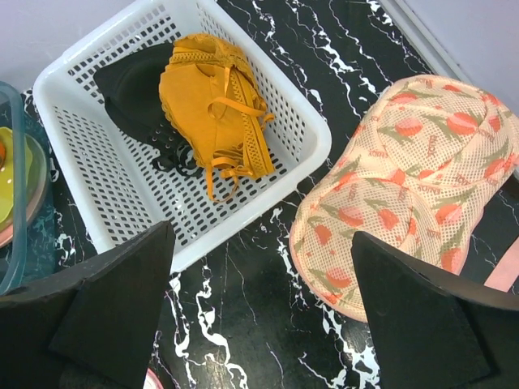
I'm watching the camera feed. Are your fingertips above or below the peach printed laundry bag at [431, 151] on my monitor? below
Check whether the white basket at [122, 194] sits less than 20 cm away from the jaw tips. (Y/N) N
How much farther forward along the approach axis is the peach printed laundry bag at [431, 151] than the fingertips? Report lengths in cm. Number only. 17.2
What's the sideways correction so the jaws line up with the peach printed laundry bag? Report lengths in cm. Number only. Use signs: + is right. +18.2
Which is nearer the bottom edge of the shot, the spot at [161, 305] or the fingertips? the spot at [161, 305]
